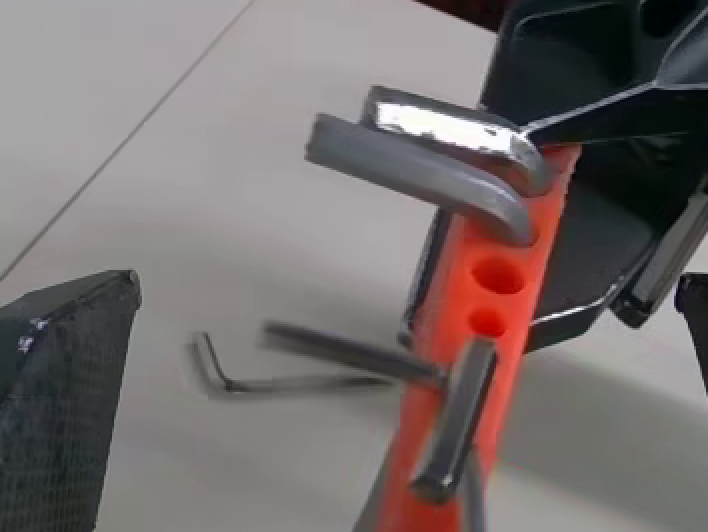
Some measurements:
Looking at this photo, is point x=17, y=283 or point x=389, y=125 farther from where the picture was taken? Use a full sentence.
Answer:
In terms of distance to the camera, between point x=17, y=283 and point x=389, y=125 the larger belongs to point x=17, y=283.
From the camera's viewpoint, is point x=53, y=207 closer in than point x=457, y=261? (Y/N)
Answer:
N.
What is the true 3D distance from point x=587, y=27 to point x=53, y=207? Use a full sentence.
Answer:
The distance from point x=587, y=27 to point x=53, y=207 is 240 mm.
